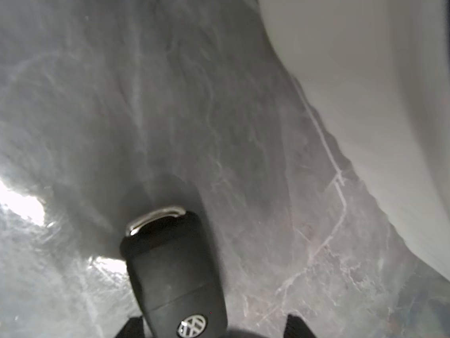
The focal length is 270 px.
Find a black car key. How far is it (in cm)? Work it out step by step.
Pixel: (174, 279)
Opposite edges: (135, 294), (215, 268)
Size in pixels = sqrt((215 - 135)^2 + (294 - 268)^2) = 84 px
Actual size: about 3.1 cm
Distance from the camera = focal length * actual size / size in pixels = 270 * 3.1 / 84 = 10.0 cm
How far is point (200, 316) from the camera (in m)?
0.108
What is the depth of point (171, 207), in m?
0.107
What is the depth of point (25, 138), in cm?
8.2
